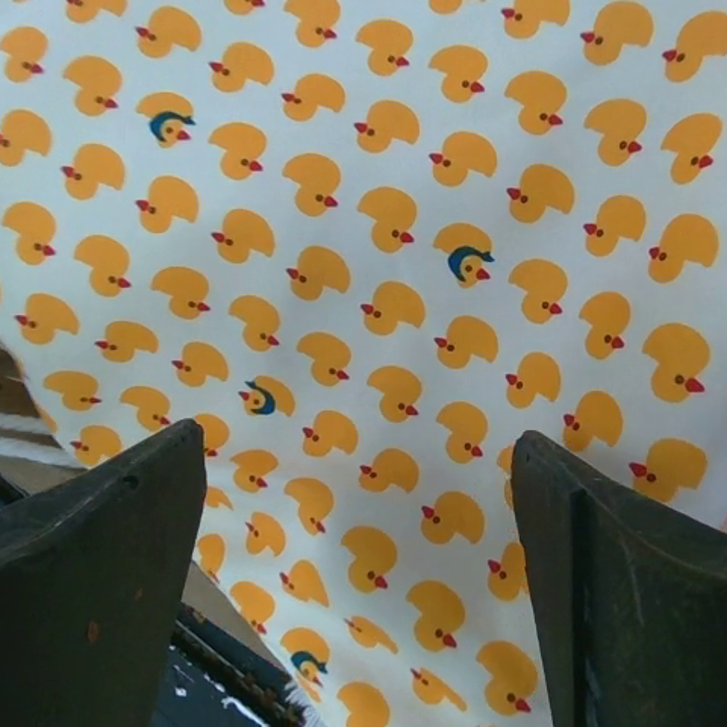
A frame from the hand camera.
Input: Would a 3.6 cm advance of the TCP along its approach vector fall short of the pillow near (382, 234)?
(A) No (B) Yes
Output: (B) Yes
